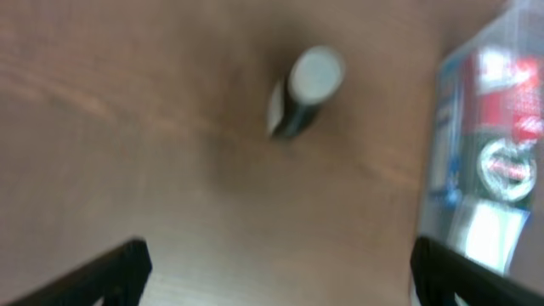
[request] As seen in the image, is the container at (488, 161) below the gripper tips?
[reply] No
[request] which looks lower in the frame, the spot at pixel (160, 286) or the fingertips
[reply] The spot at pixel (160, 286)
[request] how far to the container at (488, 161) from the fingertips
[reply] About 261 millimetres
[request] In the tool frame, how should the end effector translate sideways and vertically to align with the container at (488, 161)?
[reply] 202 millimetres right / 48 millimetres down
